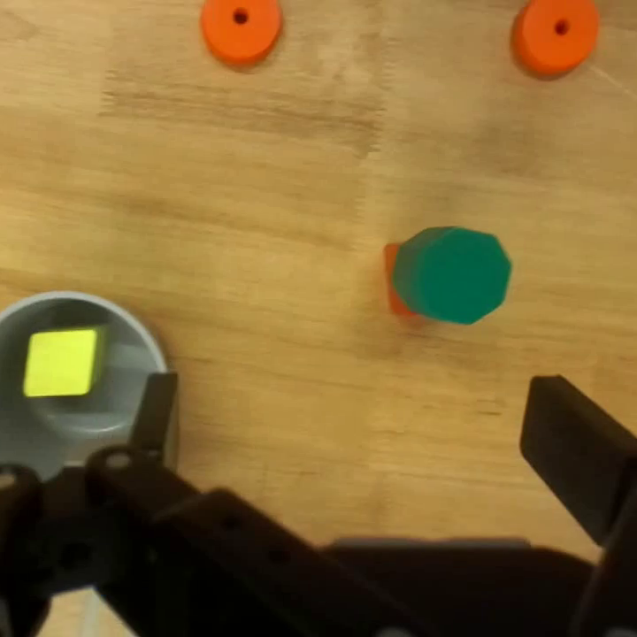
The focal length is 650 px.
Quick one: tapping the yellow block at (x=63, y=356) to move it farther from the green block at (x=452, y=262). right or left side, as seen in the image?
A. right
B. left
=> A
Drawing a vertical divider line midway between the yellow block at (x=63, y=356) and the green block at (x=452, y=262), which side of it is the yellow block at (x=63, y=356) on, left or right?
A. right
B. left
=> B
